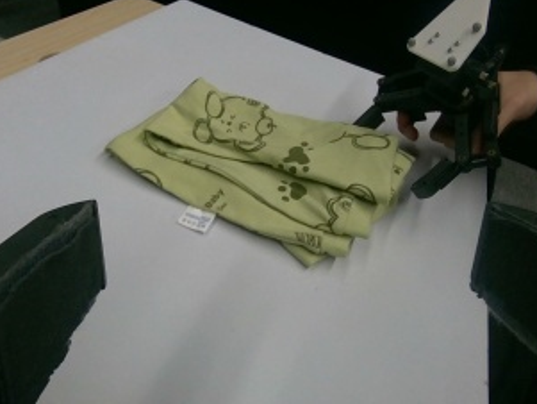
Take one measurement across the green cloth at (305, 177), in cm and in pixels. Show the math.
True span ≈ 22.9 cm
Edges: (169, 105), (380, 217)
Span in pixels = √((380 - 169)² + (217 - 105)²) = 239 px
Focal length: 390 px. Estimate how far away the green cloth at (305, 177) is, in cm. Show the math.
Depth = focal length × true span / span in pixels = 390 × 22.9 / 239 = 37.4 cm
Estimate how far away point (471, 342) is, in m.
0.29
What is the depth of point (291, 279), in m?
0.29
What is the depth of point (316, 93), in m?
0.50
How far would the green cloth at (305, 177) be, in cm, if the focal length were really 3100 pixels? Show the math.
Depth = focal length × true span / span in pixels = 3100 × 22.9 / 239 = 297.0 cm
